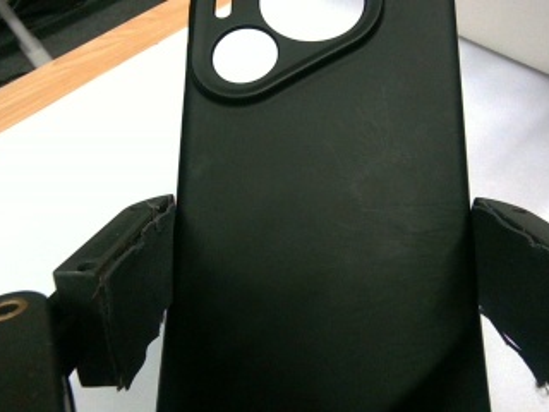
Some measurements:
1. how far apart the spot at x=512, y=282 and the case at x=318, y=213
[a] 0.04 metres [b] 0.08 metres
[a]
2. How far is the spot at x=512, y=282 from me, looking through this camera?
[a] 0.07 metres [b] 0.03 metres
[a]
3. What's the depth of the case at x=318, y=213 in this frame?
[a] 0.06 metres [b] 0.08 metres
[b]
4. Which is the far one, the spot at x=421, y=169 or the spot at x=9, y=270?
[a] the spot at x=421, y=169 [b] the spot at x=9, y=270
[b]
5. How far away does the spot at x=426, y=23 sit from the point where this was shot?
[a] 0.17 metres [b] 0.09 metres
[b]
6. The spot at x=548, y=151 further away than the spot at x=349, y=155?
[a] No [b] Yes
[b]
7. Give me the depth of the spot at x=301, y=302.
[a] 0.17 metres [b] 0.08 metres [c] 0.35 metres
[b]
